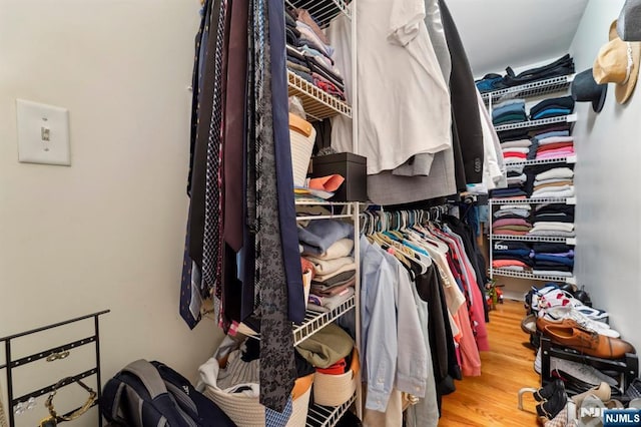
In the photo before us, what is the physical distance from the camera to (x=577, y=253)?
7.37 feet

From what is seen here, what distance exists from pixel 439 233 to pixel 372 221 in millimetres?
629

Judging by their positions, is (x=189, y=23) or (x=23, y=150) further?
(x=189, y=23)

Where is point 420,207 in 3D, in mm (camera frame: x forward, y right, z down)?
(1558, 557, -31)

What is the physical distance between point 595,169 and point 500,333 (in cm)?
129

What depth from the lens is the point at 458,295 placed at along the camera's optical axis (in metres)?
1.21

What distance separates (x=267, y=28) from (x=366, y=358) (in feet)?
3.35

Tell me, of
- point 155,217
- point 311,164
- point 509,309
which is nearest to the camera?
point 155,217

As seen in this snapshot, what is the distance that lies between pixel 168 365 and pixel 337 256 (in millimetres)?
613

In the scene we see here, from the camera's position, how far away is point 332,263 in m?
0.90

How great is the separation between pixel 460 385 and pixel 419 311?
80 cm

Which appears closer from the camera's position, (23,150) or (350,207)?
(23,150)

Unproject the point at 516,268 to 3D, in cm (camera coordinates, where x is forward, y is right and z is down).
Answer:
(260, 183, 51)

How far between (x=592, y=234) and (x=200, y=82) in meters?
2.47

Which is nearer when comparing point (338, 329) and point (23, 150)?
point (23, 150)

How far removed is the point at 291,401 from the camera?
721 millimetres

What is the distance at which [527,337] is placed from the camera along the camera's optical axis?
200cm

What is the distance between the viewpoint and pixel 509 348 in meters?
1.85

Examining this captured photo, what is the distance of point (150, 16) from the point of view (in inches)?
31.7

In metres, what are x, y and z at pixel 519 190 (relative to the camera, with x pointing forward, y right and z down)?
(2.61, 1.86, -0.21)

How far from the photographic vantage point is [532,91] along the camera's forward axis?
2.61 metres

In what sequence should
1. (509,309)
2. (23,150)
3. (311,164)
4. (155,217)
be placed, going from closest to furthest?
(23,150) → (155,217) → (311,164) → (509,309)

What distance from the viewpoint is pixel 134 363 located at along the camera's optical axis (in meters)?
0.68
